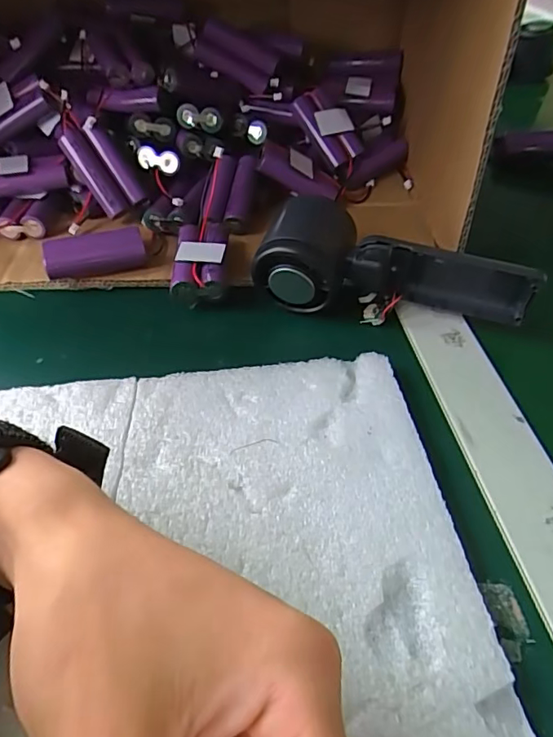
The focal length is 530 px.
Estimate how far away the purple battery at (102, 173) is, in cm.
39.8
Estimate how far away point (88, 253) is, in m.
0.36
